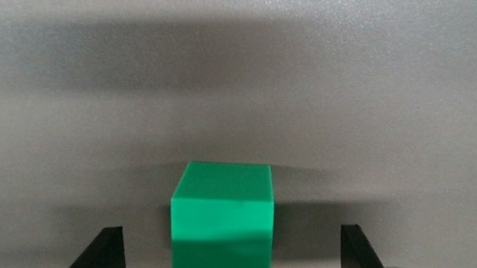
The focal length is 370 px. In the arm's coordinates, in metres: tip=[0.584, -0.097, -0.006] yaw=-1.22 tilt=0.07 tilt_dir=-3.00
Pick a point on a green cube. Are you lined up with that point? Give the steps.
Green cube: pixel (223, 225)
Where the gripper would land: (232, 232)
Error right in the picture ~ 0.000 m
Error up in the picture ~ 0.023 m
Picture right, in the arm's axes = (cos(yaw), sin(yaw)) = (cos(-1.22), sin(-1.22)) = (0.344, -0.939)
Picture up, in the arm's axes = (-sin(yaw), cos(yaw)) = (0.939, 0.344)
Move = error right * picture right + error up * picture up = 0.000 * (0.344, -0.939) + 0.023 * (0.939, 0.344) = (0.022, 0.008) m
New position = tip + move = (0.584, -0.097) + (0.022, 0.008) = (0.606, -0.089) m
Distance to move = sqrt(0.022**2 + 0.008**2) = 0.023 m
Lined up (within 0.02 m)? 0.023 >= 0.02, so no
